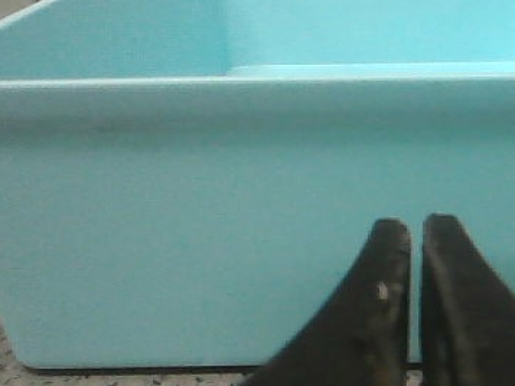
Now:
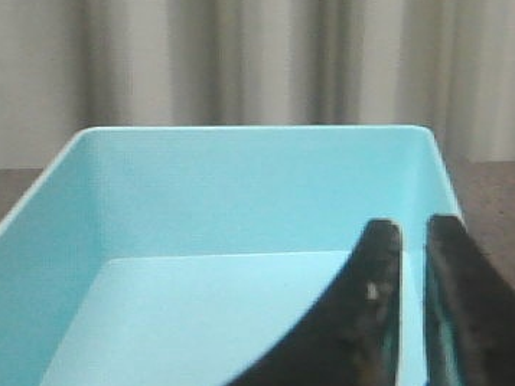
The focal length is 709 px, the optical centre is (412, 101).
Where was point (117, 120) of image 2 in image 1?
out of view
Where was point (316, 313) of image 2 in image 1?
on the gripper
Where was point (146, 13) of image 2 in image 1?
out of view
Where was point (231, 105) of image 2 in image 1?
out of view
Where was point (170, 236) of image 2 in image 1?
[290, 39]
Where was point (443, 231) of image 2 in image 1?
on the gripper
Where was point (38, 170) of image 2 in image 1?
hidden
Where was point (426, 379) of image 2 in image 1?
moved
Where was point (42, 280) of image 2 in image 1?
[168, 33]
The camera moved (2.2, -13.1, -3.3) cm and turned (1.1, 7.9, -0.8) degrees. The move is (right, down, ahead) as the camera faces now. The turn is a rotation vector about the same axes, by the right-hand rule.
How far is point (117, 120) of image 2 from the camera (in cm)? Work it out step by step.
In image 1: out of view, so can't triangulate
Depth by eye ≈ 67.6 cm
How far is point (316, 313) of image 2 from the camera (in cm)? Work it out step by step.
In image 1: it moves with the camera, so can't triangulate
Depth by eye ≈ 8.1 cm
